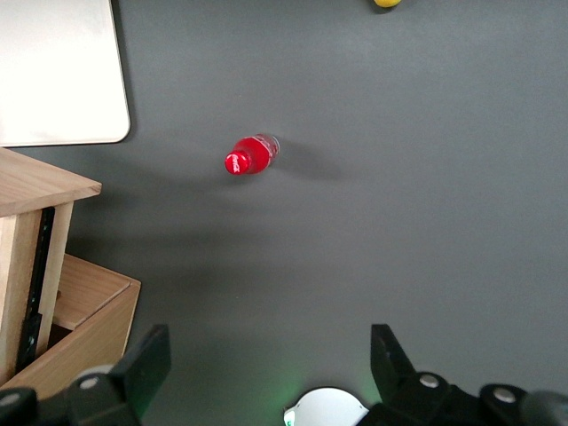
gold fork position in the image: Not visible.
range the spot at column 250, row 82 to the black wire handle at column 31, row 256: Not visible.
